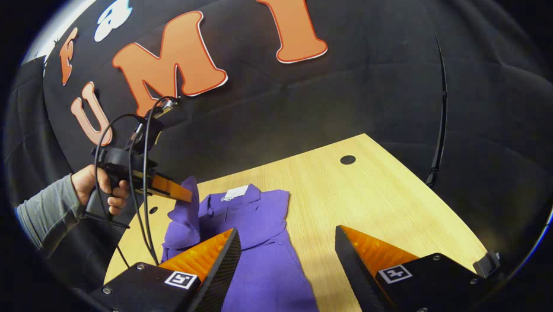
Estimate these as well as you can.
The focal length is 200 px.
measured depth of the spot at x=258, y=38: 0.438 metres
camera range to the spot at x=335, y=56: 0.505 metres
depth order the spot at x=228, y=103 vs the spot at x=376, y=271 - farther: The spot at x=228, y=103
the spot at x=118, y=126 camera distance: 0.537 metres
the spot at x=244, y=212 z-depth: 0.540 metres
